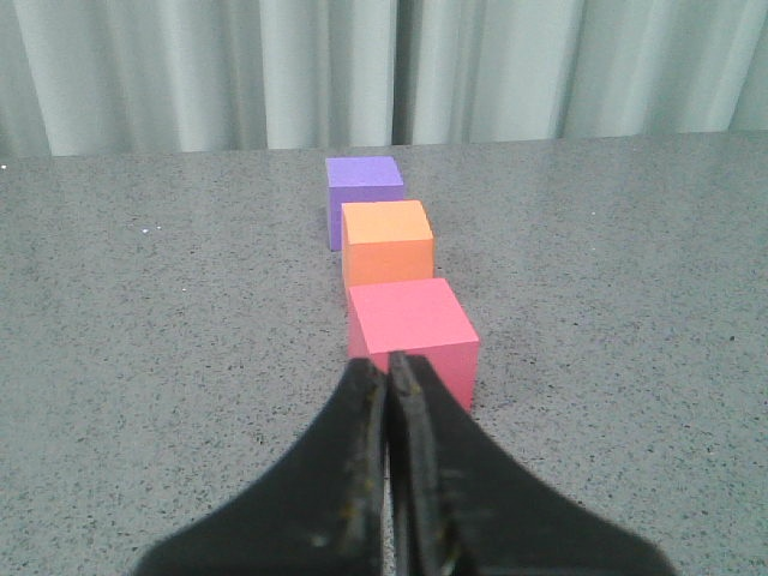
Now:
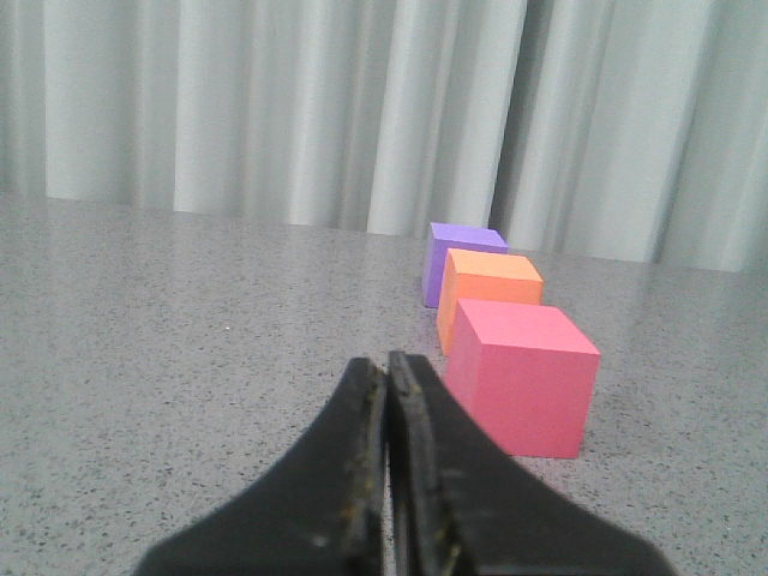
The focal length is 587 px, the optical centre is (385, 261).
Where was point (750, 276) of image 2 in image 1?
[646, 138]
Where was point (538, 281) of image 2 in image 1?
[429, 239]
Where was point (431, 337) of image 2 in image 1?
[337, 294]
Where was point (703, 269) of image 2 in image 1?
[603, 136]
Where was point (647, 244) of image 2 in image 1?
[549, 120]
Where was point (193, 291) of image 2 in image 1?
[89, 278]
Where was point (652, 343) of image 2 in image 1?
[545, 255]
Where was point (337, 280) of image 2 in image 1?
[240, 229]
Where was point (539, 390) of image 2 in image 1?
hidden
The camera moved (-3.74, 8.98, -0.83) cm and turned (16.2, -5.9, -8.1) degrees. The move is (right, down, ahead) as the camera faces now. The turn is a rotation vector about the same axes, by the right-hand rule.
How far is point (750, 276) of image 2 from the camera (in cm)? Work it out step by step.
In image 1: (646, 138)
Lens distortion: small
Corrected for the turn = (646, 138) rotated by (-16.2, 5.9, 8.1) degrees = (723, 347)
Parallax in y = 347 − 276 = 71 px
Pixels from centre = 347 − 261 = 86 px
Depth = (focal length × move down − pixels from centre × move ahead) ÷ parallax = (587 × 8.98 − 86 × (-0.83)) ÷ 71 = (5271.26 − (-71.38)) ÷ 71 = 5342.64 ÷ 71 = 75.2 cm
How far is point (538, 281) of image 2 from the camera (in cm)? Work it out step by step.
In image 1: (429, 239)
Lens distortion: small
Corrected for the turn = (429, 239) rotated by (-16.2, 5.9, 8.1) degrees = (484, 420)
Parallax in y = 420 − 281 = 139 px
Pixels from centre = 420 − 261 = 159 px
Depth = (focal length × move down − pixels from centre × move ahead) ÷ parallax = (587 × 8.98 − 159 × (-0.83)) ÷ 139 = (5271.26 − (-131.97)) ÷ 139 = 5403.23 ÷ 139 = 38.9 cm
